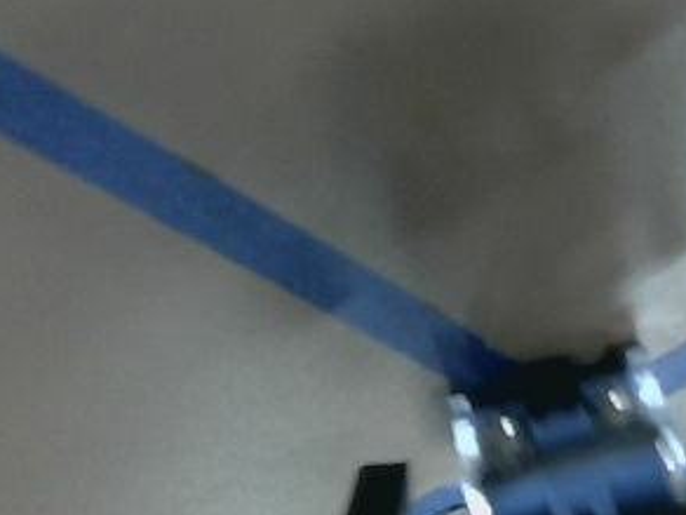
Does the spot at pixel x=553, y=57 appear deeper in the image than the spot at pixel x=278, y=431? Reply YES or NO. NO.
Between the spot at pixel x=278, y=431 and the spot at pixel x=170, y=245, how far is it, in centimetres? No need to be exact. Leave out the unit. 4
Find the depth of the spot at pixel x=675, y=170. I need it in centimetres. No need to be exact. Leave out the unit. 13
